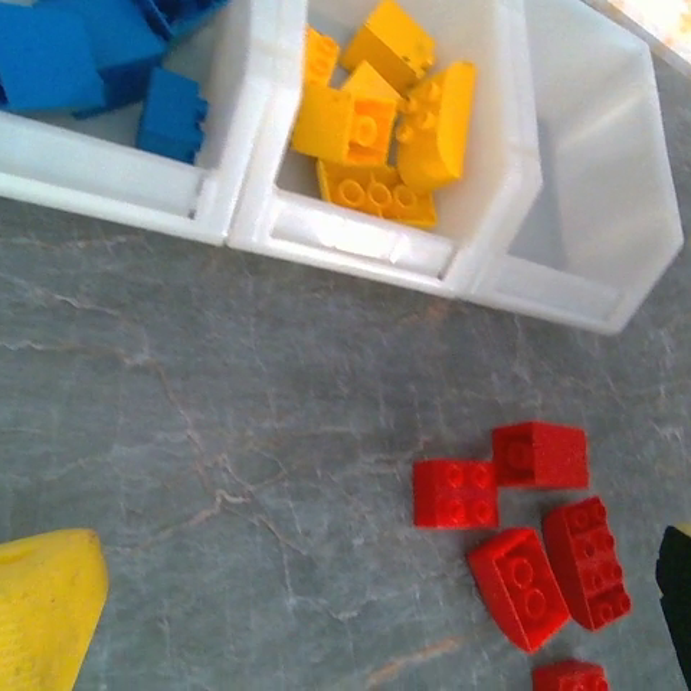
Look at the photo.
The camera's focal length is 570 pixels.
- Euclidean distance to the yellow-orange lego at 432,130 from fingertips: 0.23 metres.
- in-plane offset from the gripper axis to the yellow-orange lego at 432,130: Right by 0.03 metres, up by 0.05 metres.
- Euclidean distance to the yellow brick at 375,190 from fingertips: 0.23 metres.
